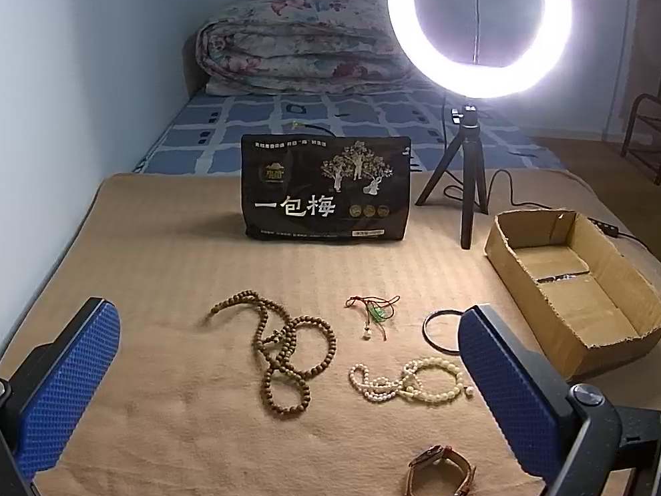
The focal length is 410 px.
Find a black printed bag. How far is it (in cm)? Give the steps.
Pixel: (326, 197)
Edges: (241, 186), (409, 187)
Span in the image = √((409 - 241)² + (187 - 186)²) = 168 px
Real span ≈ 23.6 cm
Distance from the camera = focal length · real span / span in the image = 410 · 23.6 / 168 = 57.6 cm
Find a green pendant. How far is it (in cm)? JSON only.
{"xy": [373, 311], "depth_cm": 46.0}
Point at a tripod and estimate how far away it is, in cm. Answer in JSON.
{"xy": [476, 7], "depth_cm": 47.0}
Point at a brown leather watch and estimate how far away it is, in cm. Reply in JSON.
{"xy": [440, 476], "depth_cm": 27.1}
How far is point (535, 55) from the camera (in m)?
0.471
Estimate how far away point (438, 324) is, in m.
0.433
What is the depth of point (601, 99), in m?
1.747
